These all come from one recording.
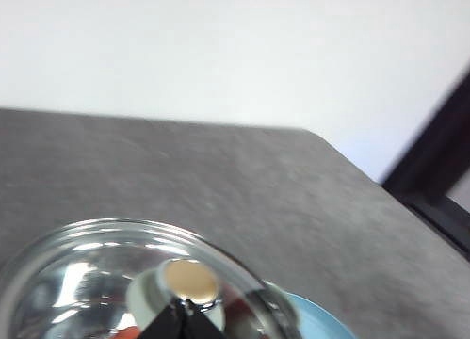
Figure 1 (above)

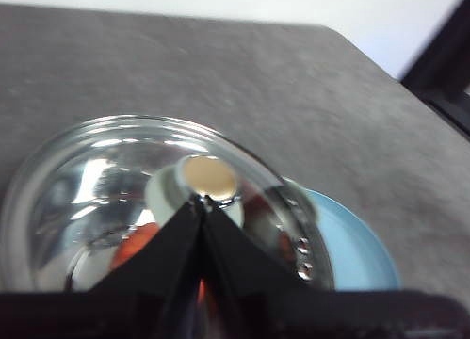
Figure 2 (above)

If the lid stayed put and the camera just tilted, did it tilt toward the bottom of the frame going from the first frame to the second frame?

yes

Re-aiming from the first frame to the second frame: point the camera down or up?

down

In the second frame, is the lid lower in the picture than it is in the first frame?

no

